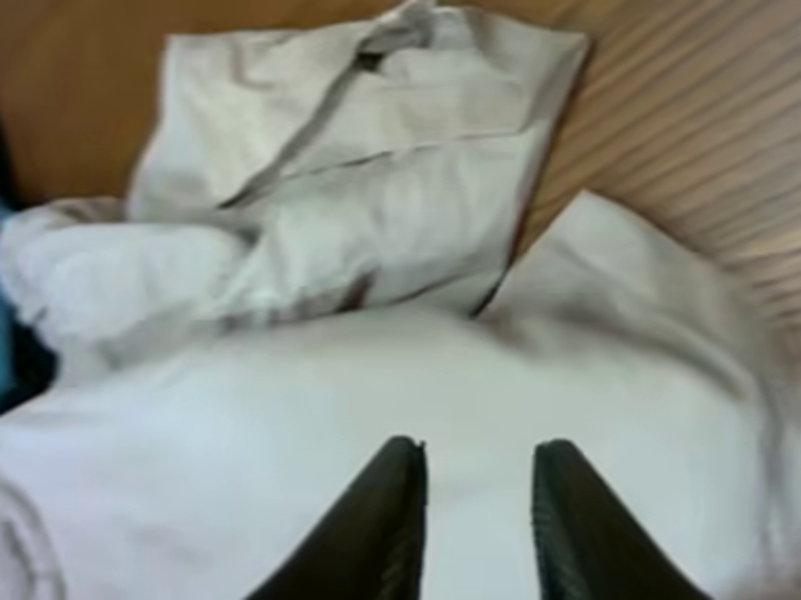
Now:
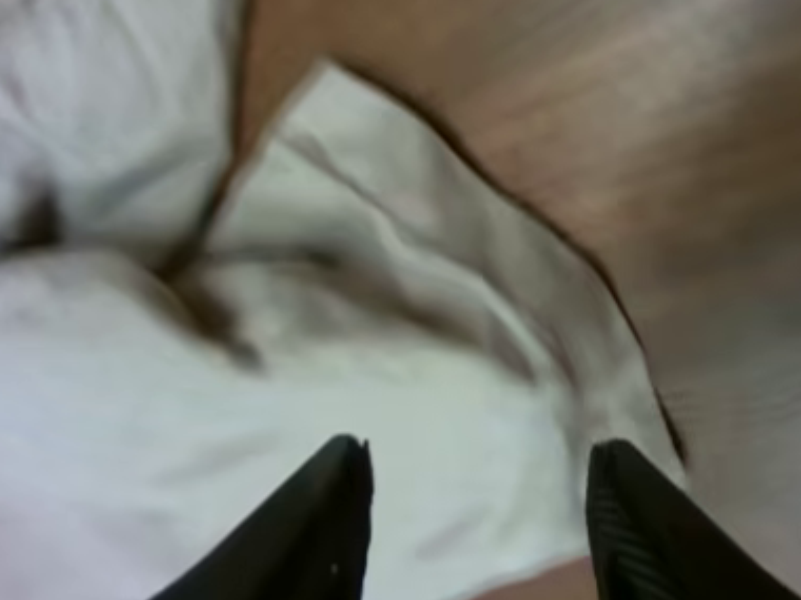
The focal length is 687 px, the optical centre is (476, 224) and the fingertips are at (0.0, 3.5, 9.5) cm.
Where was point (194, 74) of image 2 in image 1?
[496, 212]
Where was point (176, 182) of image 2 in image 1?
[465, 284]
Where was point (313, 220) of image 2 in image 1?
[561, 293]
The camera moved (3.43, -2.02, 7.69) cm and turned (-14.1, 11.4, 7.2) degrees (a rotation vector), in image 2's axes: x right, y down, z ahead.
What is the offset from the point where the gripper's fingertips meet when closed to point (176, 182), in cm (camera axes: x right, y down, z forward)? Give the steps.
In image 1: (465, 284)
Lens distortion: small
With the camera's turn undone = (465, 284) rotated by (14.1, -11.4, -7.2) degrees = (322, 123)
Disparity in x = 322 - 176 = 146 px
Pixels from centre = 322 - 476 = -154 px
Depth = (focal length × move right - pixels from centre × move ahead) / disparity = (687 × 3.43 - (-154) × 7.69) / 146 = (2356.41 - (-1184.26)) / 146 = 3540.67 / 146 = 24.3 cm
Right of the camera = (x - centre x) × depth / focal length = (176 - 476) × 24.3 / 687 = -10.6 cm
Down from the camera = (y - centre y) × depth / focal length = (182 - 224) × 24.3 / 687 = -1.5 cm
From the fingertips = (right, down, depth) - fingertips = (-10.6, -1.5, 24.3) - (0.0, 3.5, 9.5) = (-10.6, -5.0, 14.8) cm
Is that point where the fingertips would close? no
